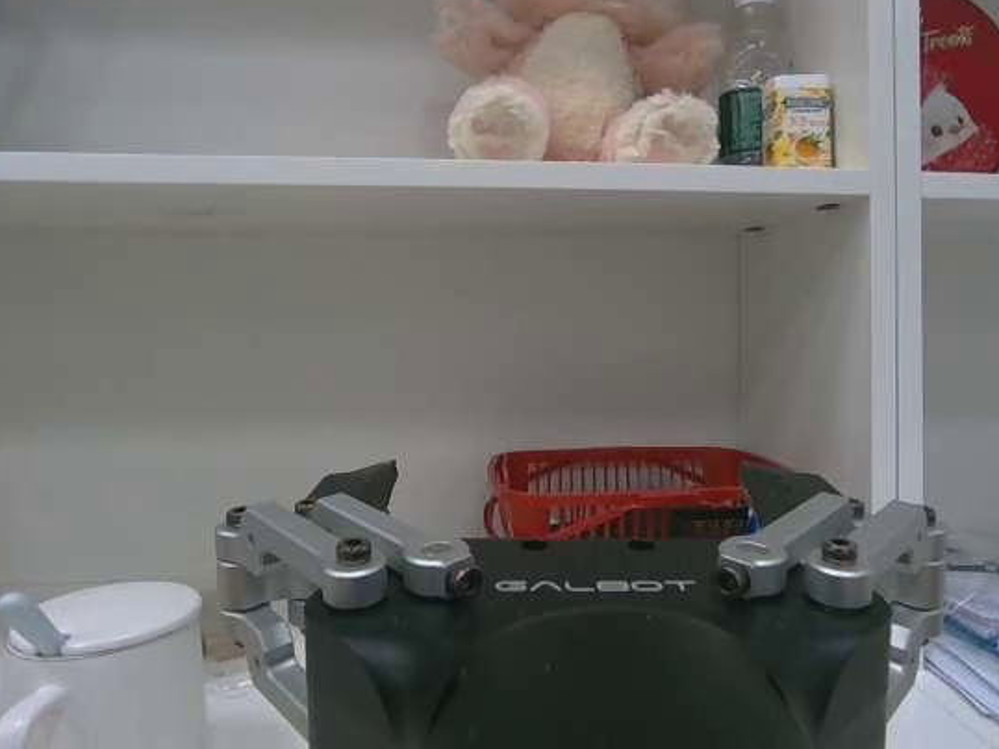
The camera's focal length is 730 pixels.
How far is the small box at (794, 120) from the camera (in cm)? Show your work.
Physical size ~ 4.8 cm
Edge pixels: (764, 120), (831, 120)
Size in the image = 831 - 764 = 67 px
Distance from the camera = focal length * physical size / size in the image = 730 * 4.8 / 67 = 52.3 cm
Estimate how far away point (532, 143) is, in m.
0.500
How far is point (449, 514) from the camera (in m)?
0.697
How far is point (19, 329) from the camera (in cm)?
66.1
